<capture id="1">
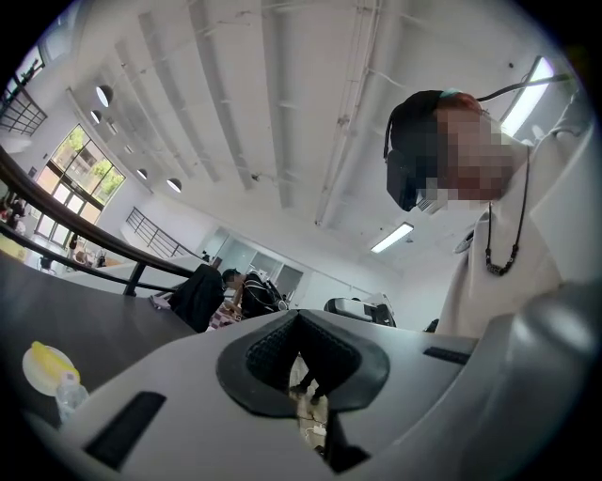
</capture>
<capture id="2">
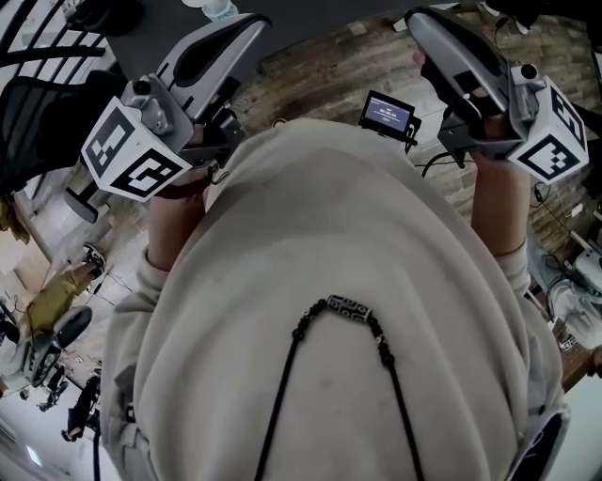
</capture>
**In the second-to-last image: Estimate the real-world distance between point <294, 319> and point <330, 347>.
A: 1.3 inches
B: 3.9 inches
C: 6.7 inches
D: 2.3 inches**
A

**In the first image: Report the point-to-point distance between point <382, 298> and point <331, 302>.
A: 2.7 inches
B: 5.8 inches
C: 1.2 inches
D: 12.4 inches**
B

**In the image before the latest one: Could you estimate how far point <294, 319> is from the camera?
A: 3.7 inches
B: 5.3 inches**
A

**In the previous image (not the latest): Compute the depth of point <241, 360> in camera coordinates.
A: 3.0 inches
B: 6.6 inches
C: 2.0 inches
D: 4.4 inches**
C

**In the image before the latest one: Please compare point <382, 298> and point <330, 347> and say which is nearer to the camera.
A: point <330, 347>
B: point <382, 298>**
A

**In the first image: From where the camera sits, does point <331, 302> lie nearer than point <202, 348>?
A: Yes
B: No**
B

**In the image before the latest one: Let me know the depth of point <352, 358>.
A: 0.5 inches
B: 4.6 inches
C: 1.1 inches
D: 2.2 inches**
D

